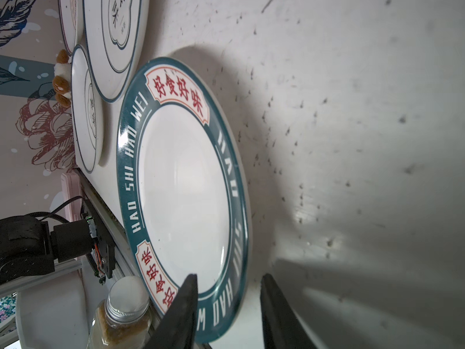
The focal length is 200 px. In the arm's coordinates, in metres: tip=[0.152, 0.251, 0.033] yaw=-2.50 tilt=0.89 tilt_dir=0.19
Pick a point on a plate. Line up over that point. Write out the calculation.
Plate: pixel (184, 200)
Going straight down, the gripper lands at: (232, 279)
Gap right in the image ≈ -0.062 m
Gap up in the image ≈ 0.024 m
Image right, in the arm's axes = (cos(yaw), sin(yaw)) = (cos(-2.50), sin(-2.50)) = (-0.801, -0.598)
Image up, in the arm's axes = (-sin(yaw), cos(yaw)) = (0.598, -0.801)
Move = gap right * image right + gap up * image up = -0.062 * (-0.801, -0.598) + 0.024 * (0.598, -0.801) = (0.064, 0.018) m
Target = tip + move = (0.152, 0.251) + (0.064, 0.018) = (0.216, 0.269) m
Distance to move = sqrt(0.064^2 + 0.018^2) = 0.066 m
Lined up to begin with (within 0.02 m)? 0.066 >= 0.02, so no
